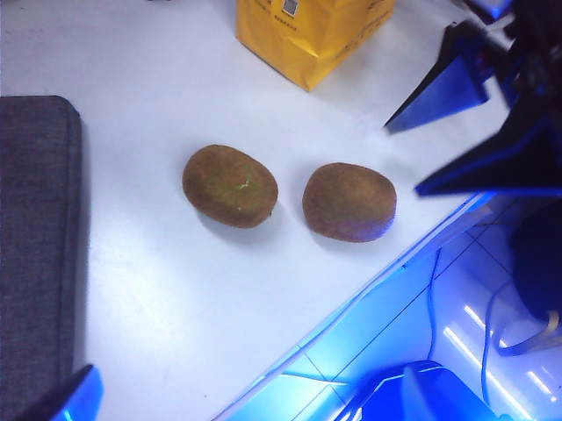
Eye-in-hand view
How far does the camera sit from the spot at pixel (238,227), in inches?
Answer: 11.3
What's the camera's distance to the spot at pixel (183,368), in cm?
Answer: 26.6
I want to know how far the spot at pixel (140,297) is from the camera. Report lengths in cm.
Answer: 28.1
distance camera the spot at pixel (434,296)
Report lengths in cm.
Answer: 114.8
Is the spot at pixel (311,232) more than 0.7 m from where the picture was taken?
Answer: no
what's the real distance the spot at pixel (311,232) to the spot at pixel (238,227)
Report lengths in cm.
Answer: 6.3
